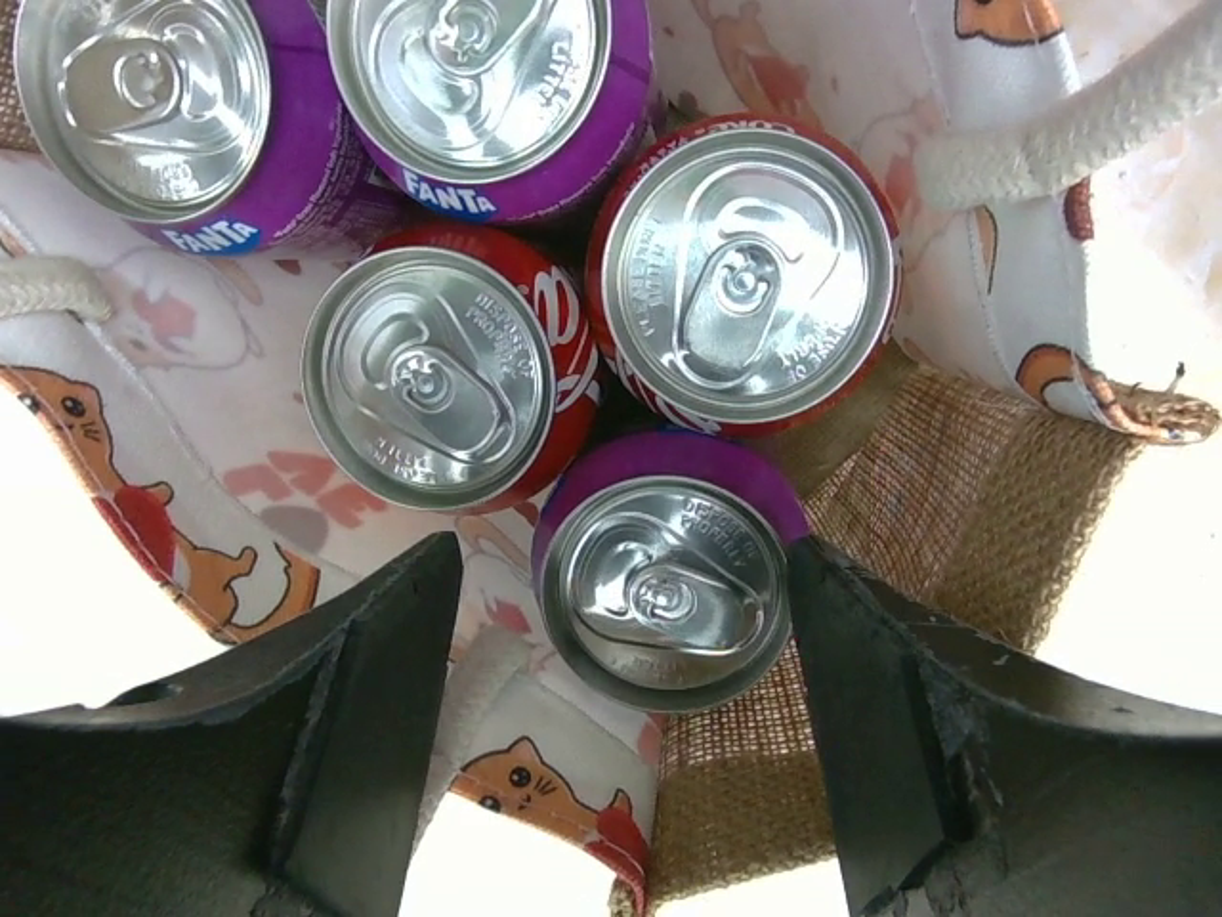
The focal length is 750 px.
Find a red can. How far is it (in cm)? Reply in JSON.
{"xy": [451, 358], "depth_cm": 14.9}
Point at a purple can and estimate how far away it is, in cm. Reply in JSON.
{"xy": [193, 113], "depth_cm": 13.8}
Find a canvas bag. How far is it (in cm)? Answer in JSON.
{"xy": [172, 339], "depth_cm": 16.4}
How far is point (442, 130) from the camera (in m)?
0.134
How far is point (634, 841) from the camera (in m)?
0.155
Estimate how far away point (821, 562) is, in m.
0.128
